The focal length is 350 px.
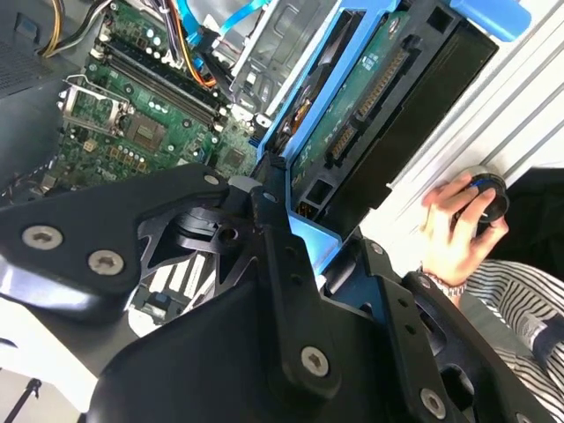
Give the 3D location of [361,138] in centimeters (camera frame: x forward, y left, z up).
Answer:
(11.8, -2.8, 2.4)

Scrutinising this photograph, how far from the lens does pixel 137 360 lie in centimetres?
5.6

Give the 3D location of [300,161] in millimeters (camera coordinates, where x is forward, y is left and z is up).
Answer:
(147, -9, 20)

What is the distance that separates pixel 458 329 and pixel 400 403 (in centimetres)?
4.6

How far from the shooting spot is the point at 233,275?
0.102 metres

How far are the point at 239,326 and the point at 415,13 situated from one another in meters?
0.100

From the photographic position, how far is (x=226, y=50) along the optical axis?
34.1 cm

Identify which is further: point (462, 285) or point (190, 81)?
point (462, 285)

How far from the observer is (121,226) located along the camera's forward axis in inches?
3.01

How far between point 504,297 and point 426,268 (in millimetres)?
346

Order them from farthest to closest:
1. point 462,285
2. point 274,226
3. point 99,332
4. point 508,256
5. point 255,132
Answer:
point 508,256
point 462,285
point 255,132
point 274,226
point 99,332

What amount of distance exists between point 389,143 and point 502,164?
43.8 cm

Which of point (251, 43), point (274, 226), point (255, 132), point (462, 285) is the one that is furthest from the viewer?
point (462, 285)

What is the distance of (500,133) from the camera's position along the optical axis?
0.442 metres

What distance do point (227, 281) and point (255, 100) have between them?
0.207 m

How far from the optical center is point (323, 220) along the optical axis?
13.3 centimetres

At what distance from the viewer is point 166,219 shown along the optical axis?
0.305 ft

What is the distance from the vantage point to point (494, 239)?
46.0 cm

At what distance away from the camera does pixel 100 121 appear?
42.2 centimetres

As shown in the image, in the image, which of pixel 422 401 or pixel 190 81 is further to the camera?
pixel 190 81

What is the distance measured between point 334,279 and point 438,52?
0.081 m

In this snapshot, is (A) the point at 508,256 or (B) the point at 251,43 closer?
(B) the point at 251,43

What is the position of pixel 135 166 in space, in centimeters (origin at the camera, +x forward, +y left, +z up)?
(45.6, 19.0, 5.6)
